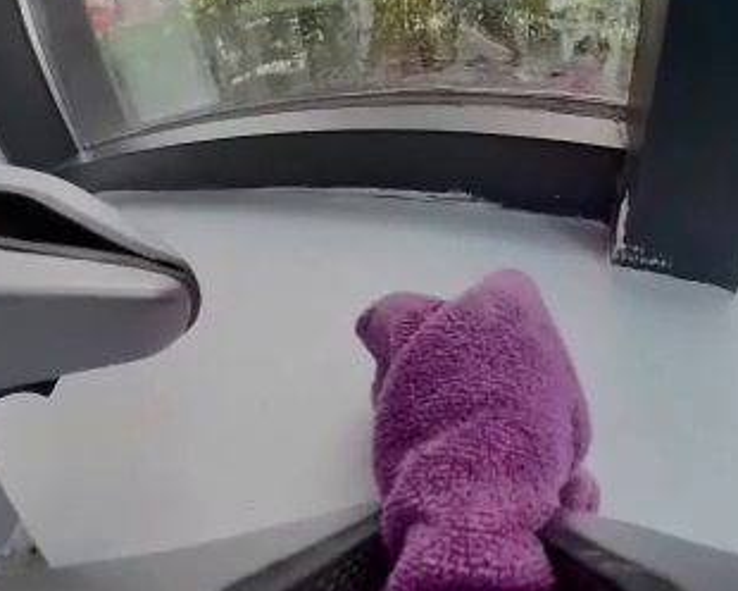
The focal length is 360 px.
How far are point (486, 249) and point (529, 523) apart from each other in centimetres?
16.3

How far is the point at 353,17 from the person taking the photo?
280 millimetres

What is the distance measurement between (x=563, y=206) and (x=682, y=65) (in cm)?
11.5

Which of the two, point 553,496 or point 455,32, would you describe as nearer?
point 553,496

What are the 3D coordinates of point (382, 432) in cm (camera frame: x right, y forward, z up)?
(0.2, 8.8, -3.5)

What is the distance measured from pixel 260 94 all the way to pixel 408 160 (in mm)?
239

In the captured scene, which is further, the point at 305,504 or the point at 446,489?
the point at 305,504

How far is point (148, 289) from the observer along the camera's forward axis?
0.325 ft

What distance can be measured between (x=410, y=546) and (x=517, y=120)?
24.2 centimetres

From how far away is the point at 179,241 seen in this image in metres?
0.31

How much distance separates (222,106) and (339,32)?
0.625 feet

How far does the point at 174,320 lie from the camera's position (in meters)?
0.11

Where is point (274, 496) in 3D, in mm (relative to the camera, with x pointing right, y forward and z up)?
(-40, 135, -79)

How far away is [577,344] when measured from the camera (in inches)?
5.53

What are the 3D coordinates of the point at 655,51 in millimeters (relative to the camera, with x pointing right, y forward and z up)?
(110, 102, 105)

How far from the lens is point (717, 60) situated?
82 millimetres

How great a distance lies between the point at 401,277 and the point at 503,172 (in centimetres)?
9.5

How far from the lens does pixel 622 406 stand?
11.5cm

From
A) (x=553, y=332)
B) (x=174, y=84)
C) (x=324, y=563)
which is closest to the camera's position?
(x=324, y=563)

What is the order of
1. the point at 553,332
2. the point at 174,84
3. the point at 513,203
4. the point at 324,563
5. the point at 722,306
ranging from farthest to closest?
1. the point at 174,84
2. the point at 513,203
3. the point at 722,306
4. the point at 553,332
5. the point at 324,563

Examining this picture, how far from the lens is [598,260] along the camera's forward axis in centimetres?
17.1

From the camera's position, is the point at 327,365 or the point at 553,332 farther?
the point at 327,365

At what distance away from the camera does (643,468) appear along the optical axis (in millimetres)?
96
